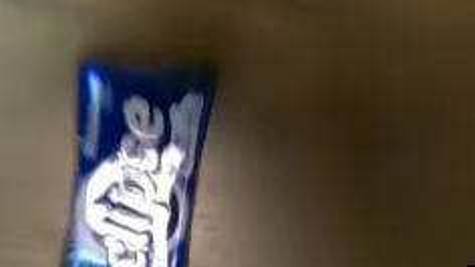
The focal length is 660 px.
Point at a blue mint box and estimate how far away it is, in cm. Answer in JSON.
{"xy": [145, 105], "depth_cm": 18.4}
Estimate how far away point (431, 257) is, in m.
0.213
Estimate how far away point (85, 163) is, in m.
0.186
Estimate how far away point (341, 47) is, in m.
0.206
